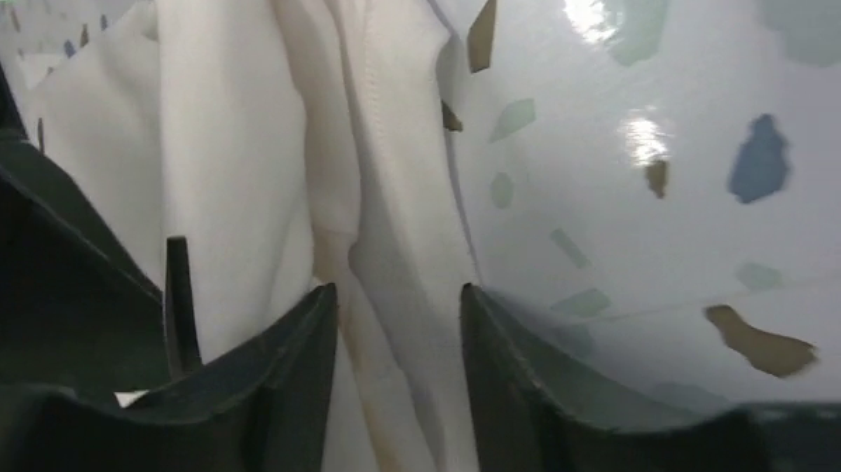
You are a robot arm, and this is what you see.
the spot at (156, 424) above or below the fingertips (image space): Below.
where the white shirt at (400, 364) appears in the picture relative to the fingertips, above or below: Below.
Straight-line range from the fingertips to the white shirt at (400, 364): 2.7cm.
